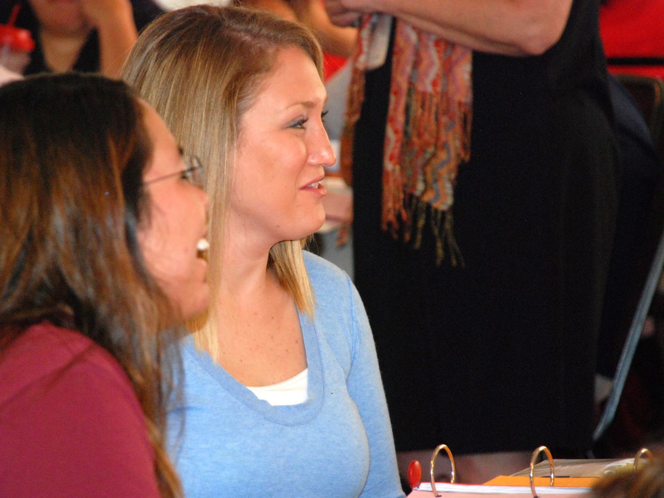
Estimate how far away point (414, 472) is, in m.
3.863
